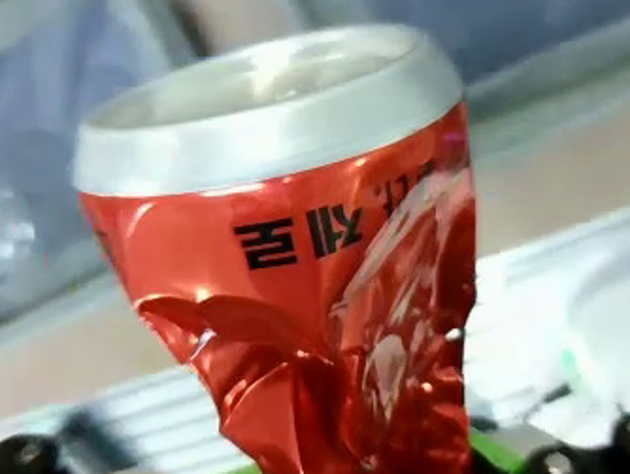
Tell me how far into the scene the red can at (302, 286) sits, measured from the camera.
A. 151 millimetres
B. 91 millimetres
B. 91 millimetres
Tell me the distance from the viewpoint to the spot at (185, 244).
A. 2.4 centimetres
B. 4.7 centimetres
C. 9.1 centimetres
C. 9.1 centimetres
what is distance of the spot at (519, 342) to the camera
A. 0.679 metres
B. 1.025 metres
A. 0.679 metres
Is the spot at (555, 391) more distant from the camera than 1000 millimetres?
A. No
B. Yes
A. No
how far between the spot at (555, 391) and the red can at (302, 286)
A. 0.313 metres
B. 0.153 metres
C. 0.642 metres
C. 0.642 metres
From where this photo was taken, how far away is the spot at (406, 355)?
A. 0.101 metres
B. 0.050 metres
A. 0.101 metres
